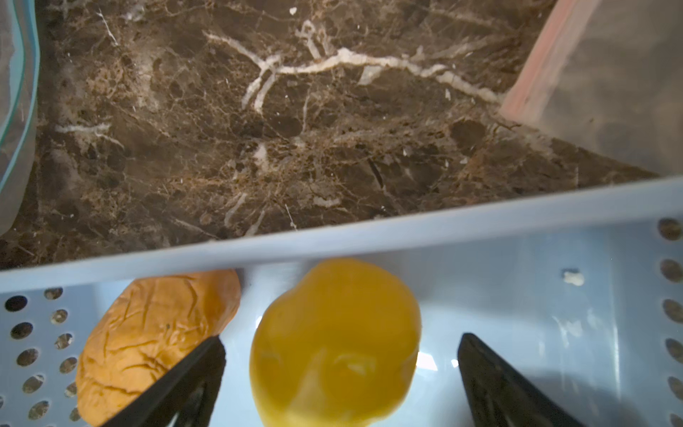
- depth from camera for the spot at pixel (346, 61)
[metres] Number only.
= 0.130
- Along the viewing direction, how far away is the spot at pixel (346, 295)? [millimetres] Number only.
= 92
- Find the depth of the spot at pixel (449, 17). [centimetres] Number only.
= 11.9
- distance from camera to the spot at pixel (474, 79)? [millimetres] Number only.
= 119
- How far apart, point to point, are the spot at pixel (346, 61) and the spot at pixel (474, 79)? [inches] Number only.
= 2.6
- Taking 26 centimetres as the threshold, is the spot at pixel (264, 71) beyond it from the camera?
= no
